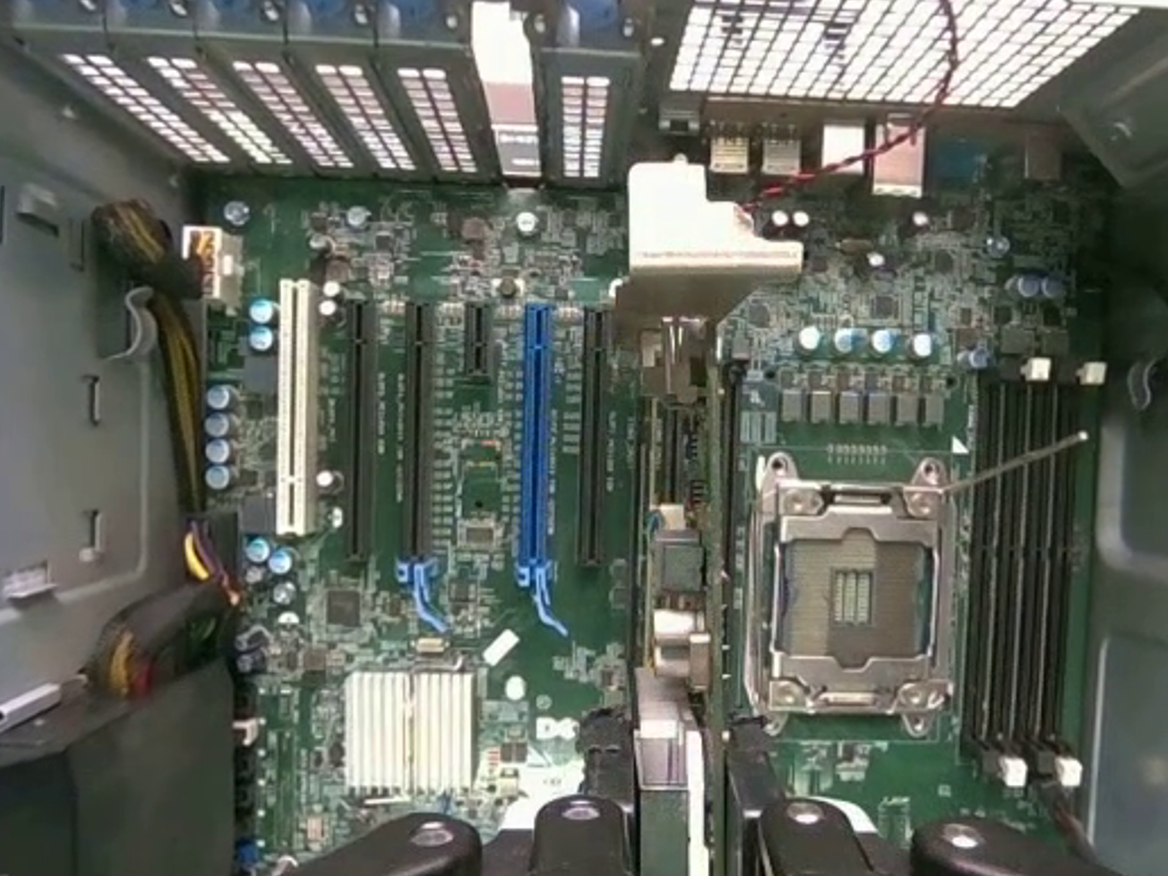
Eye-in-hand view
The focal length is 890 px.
Q1. Tell me the width of the square processor socket in the real world. A rough figure will do. Don't use digits.
A1. three inches

